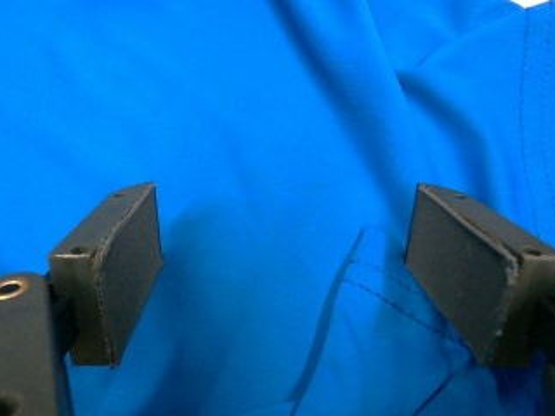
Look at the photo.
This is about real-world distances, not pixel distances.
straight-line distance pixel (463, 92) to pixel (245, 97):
3.4 in
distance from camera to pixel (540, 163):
5.8 in
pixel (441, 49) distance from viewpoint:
6.3 in
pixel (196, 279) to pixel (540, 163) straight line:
5.3 in
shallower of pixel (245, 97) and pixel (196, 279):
Pixel (196, 279)
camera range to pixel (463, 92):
6.0 in
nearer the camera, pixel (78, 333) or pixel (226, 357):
Pixel (78, 333)
